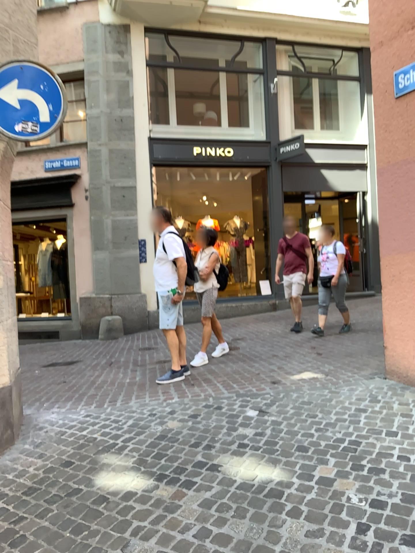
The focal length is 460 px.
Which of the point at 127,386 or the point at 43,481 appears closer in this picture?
the point at 43,481

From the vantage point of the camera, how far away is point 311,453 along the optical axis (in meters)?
2.79

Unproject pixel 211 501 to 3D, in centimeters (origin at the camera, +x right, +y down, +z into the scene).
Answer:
(2, 118, 242)

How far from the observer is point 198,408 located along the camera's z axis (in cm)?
370

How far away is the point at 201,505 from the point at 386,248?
8.51ft

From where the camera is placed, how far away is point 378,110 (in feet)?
12.7

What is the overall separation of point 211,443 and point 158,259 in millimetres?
2199

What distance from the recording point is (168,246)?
4715 millimetres

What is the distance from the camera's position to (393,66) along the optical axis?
3775 mm

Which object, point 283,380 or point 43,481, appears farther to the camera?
point 283,380

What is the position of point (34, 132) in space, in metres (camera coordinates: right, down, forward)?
(-1.22, -1.00, 3.25)

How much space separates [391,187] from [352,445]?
2159mm

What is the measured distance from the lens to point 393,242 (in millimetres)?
3875

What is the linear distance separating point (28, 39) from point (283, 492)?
3820 mm

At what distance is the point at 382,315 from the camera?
4059 mm

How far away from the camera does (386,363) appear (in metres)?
4.04

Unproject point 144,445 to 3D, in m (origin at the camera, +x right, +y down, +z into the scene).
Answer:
(-0.43, 1.15, 3.12)

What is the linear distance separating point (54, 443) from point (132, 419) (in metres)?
0.60

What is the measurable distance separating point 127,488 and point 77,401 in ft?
5.50

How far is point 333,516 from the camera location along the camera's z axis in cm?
220
